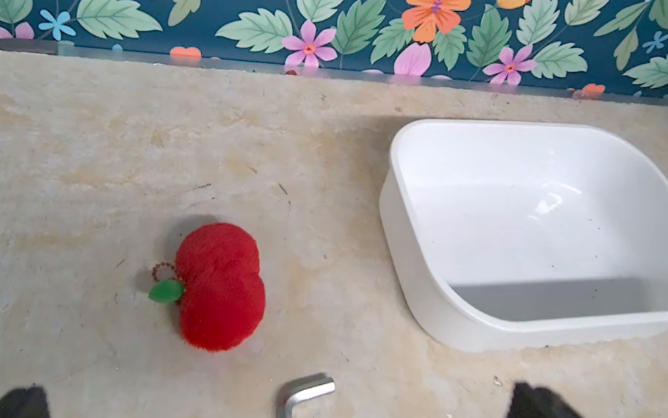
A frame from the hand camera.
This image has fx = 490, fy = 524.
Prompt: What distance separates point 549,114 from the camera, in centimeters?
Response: Close to 56.6 cm.

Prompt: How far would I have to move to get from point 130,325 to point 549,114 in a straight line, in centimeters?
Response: Looks like 47.7 cm.

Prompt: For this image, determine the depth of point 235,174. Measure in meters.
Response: Its depth is about 0.406 m.

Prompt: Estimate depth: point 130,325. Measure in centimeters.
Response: It's roughly 31.8 cm from the lens.

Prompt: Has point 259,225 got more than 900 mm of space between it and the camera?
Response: no

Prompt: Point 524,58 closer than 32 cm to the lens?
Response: no

